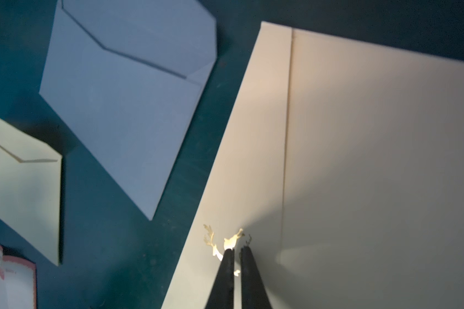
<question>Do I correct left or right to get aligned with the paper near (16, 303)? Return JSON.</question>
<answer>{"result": "left"}</answer>
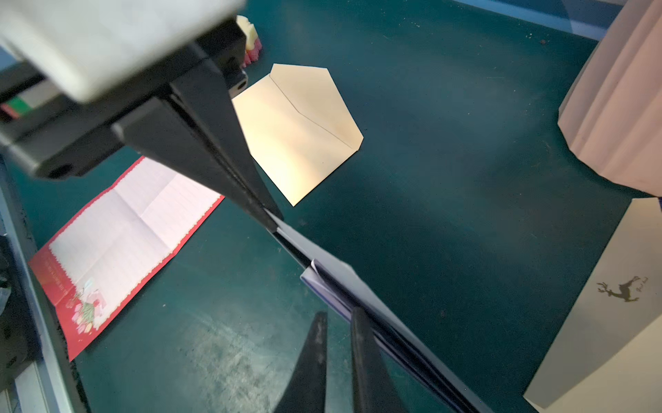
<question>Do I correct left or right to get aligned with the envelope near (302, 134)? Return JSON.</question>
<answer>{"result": "left"}</answer>
